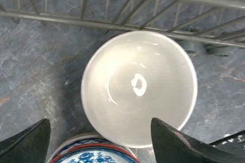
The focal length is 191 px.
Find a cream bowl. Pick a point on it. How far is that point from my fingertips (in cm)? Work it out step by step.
Where the fingertips would meet: pixel (99, 123), depth ≈ 14.9 cm
Cream bowl: pixel (139, 87), depth ≈ 23.7 cm
Forward = object depth − fingertip depth = 23.7 − 14.9 = 8.8 cm
Right of the fingertips ≈ 4.9 cm
Down from the fingertips ≈ -3.3 cm
Straight-line distance = √(forward² + right² + down²) = √(8.8² + 4.9² + (-3.3)²) = 10.6 cm
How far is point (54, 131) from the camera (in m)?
0.266
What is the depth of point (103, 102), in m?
0.216
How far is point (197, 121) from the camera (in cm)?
29.3
